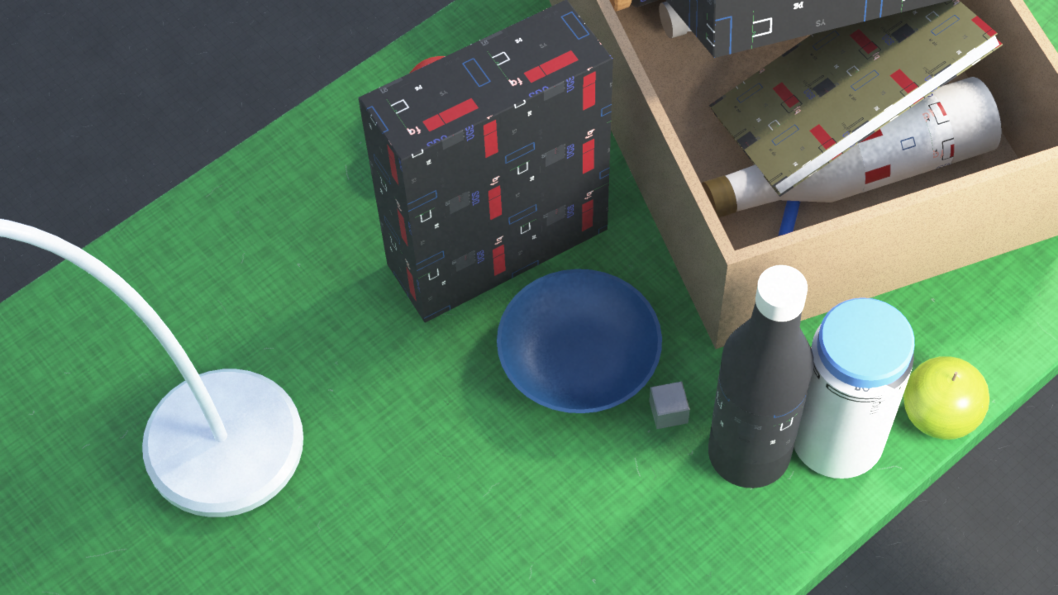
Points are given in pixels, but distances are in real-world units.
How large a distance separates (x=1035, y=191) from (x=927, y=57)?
12.6 cm

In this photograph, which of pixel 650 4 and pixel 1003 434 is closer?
pixel 650 4

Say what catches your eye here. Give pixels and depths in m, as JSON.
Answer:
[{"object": "bottle", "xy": [884, 153], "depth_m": 1.324}, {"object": "cube", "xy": [669, 405], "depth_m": 1.258}]

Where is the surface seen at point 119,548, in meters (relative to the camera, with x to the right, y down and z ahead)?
(-0.290, 0.177, 1.236)

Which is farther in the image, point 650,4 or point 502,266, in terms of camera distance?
point 650,4

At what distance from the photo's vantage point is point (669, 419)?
4.148 feet

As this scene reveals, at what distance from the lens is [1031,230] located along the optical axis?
1.328 metres

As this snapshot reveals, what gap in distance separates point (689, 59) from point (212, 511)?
0.539 meters

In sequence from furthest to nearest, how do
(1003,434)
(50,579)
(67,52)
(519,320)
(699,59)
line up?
(67,52)
(1003,434)
(699,59)
(519,320)
(50,579)

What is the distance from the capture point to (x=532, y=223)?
4.245 ft

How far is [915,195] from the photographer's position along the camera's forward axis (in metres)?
1.230

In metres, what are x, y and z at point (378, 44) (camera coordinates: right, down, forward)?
(-0.194, -0.326, 2.252)

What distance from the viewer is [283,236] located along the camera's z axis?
1.367 m

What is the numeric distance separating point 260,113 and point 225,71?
85 mm

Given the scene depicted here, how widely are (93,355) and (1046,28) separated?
817 millimetres

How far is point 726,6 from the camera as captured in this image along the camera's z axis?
1245 millimetres

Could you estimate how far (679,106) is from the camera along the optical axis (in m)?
1.419

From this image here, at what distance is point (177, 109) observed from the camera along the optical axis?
7.236 feet
